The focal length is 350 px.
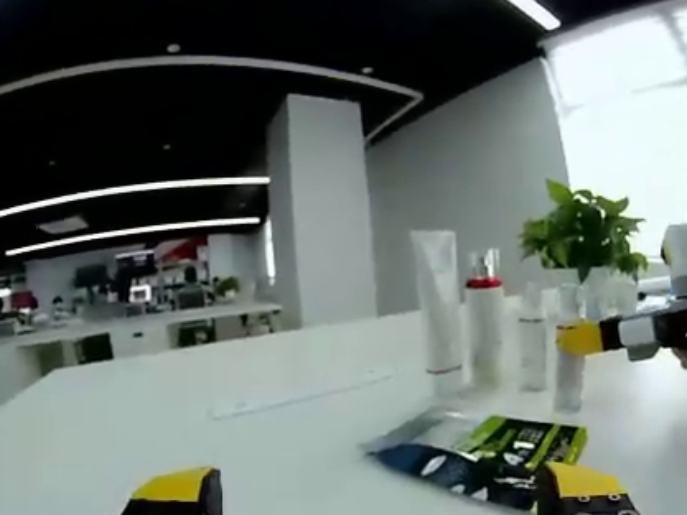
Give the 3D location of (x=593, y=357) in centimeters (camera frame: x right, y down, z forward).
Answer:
(34.3, 12.6, 37.3)

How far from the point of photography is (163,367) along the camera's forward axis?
613 mm

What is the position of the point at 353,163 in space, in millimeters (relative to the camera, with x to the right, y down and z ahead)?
(81, -867, 3132)

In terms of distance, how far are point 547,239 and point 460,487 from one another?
791 mm

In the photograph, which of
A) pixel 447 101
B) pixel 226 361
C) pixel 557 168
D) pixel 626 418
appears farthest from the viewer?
pixel 447 101

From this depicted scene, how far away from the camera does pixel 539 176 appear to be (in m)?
2.176

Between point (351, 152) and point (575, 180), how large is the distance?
1.931 metres

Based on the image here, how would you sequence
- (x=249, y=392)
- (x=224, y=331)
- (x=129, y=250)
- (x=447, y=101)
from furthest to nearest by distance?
1. (x=129, y=250)
2. (x=224, y=331)
3. (x=447, y=101)
4. (x=249, y=392)

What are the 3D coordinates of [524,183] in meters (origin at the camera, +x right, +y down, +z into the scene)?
(1.310, -0.588, 2.286)

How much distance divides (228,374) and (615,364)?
0.586m

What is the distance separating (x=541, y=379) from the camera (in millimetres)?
314

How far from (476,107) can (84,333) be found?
11.147 feet

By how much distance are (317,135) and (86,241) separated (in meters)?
3.563

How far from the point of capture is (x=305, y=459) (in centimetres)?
24.2

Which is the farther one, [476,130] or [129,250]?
[129,250]

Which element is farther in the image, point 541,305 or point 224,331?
point 224,331

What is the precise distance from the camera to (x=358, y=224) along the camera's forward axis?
10.329 feet

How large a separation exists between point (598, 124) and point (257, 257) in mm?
4085

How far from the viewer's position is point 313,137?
2.950 meters

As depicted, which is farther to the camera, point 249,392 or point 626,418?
point 249,392

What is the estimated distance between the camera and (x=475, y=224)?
2.698 metres

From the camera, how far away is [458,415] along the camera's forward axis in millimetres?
285

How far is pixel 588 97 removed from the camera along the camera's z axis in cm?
176.1
